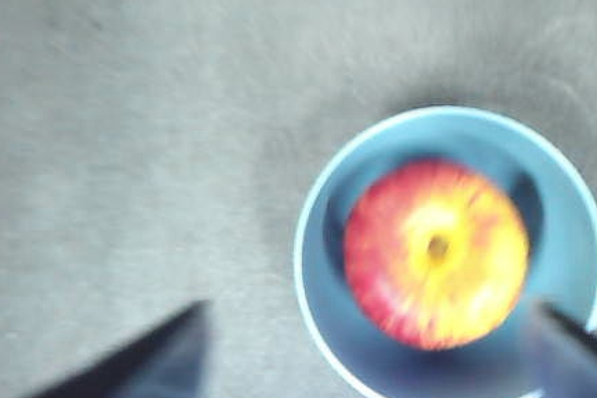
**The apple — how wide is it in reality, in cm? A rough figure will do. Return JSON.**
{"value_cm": 7}

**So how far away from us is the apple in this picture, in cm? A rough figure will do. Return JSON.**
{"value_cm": 24}

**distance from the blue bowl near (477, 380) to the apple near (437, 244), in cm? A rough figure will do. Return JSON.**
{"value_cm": 6}

